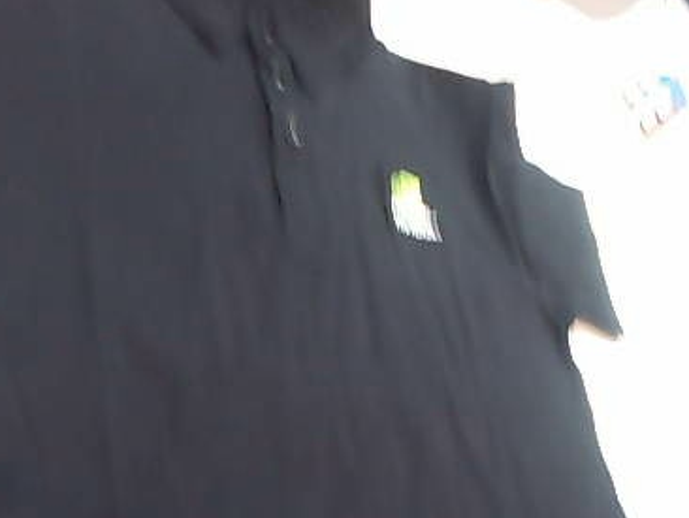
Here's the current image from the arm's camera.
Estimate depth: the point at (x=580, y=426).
59.7 cm
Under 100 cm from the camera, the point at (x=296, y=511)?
yes
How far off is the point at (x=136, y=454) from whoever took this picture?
36.3 cm
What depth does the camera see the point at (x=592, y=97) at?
94.3 cm
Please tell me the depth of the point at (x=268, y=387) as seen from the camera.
43.2 cm
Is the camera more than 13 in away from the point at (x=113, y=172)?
yes
